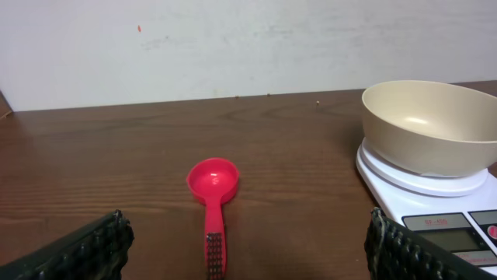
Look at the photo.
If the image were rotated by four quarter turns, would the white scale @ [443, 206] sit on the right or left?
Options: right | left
right
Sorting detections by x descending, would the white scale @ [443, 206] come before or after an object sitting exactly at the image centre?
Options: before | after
before
